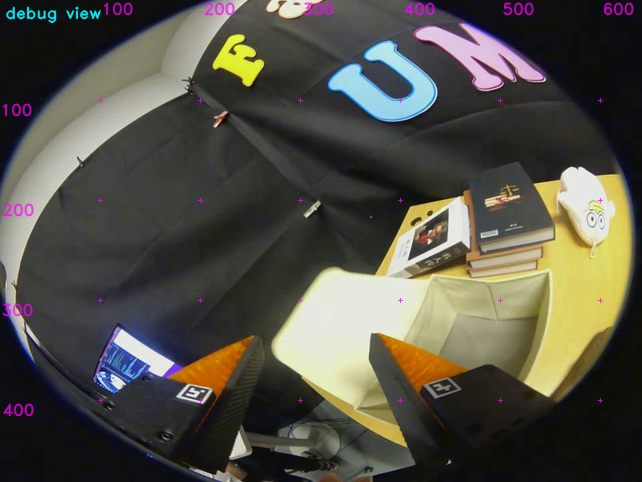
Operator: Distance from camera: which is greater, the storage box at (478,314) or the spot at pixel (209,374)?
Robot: The storage box at (478,314)
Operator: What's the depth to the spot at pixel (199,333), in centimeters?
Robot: 75.1 centimetres
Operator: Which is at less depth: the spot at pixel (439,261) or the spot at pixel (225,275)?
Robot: The spot at pixel (439,261)
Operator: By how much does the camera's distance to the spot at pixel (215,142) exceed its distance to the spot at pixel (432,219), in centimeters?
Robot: 40.5 centimetres
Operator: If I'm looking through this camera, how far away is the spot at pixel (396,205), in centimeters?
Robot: 90.1 centimetres
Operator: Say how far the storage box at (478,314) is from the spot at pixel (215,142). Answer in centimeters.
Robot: 130.0 centimetres
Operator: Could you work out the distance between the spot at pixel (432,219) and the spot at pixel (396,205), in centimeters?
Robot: 36.6 centimetres
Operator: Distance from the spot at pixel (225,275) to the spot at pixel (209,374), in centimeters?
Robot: 87.1 centimetres
